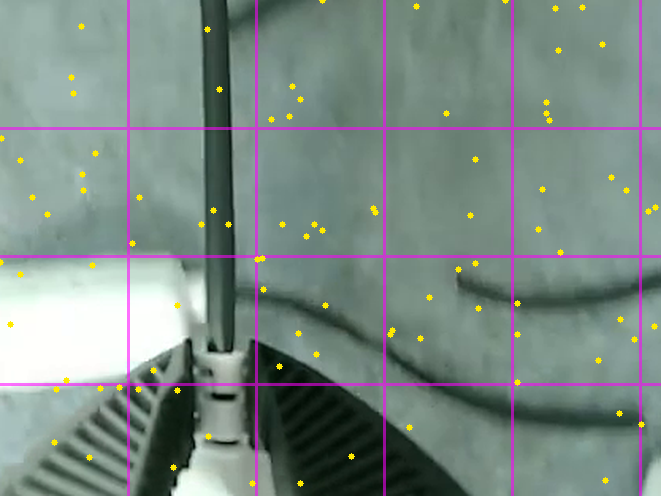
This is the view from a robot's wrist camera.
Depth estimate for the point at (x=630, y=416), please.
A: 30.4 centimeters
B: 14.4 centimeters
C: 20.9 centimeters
C
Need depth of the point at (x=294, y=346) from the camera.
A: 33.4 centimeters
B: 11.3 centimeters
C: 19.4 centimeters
C
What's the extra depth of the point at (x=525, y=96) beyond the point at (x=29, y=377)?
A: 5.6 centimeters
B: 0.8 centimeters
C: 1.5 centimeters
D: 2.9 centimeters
D
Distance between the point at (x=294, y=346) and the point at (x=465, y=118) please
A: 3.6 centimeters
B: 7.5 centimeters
B
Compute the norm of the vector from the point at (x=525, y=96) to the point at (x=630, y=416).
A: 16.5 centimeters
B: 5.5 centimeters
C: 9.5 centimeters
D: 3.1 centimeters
C
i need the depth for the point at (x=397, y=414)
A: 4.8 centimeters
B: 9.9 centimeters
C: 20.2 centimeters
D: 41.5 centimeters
C
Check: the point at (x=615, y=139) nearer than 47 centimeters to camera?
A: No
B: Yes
B
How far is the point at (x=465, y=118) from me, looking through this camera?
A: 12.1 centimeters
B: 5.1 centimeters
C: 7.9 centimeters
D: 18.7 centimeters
D
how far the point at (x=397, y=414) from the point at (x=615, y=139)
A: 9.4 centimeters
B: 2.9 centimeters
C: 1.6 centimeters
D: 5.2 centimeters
A
